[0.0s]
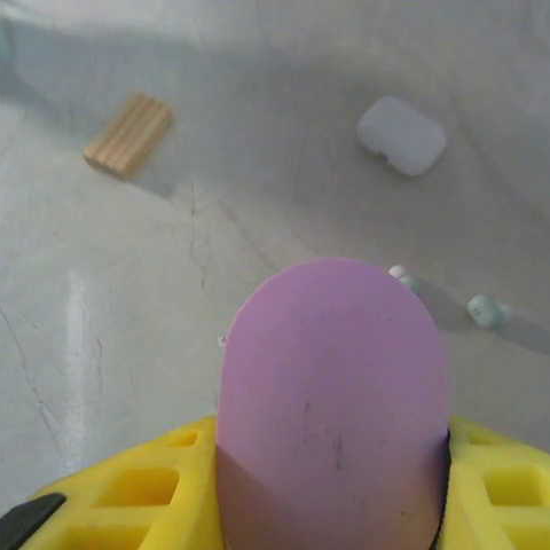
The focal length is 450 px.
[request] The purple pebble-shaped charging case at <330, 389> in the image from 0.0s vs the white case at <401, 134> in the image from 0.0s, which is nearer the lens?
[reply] The purple pebble-shaped charging case.
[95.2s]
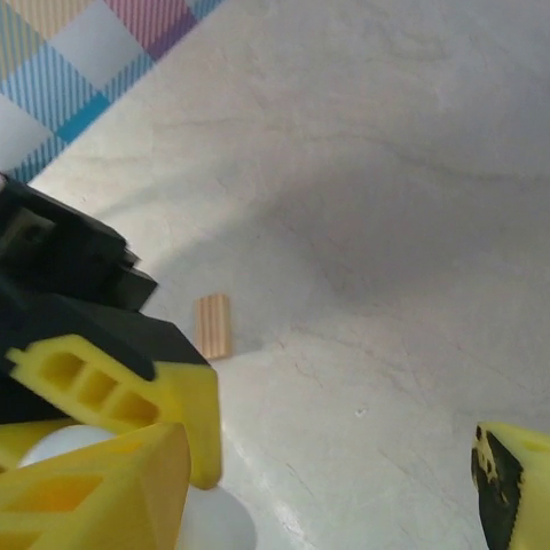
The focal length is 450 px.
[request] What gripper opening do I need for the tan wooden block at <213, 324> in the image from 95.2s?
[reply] Around 3.4 centimeters.
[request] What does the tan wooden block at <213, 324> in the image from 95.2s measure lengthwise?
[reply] Around 6.2 centimeters.
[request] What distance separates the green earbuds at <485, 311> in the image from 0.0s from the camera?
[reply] Around 27.3 centimeters.
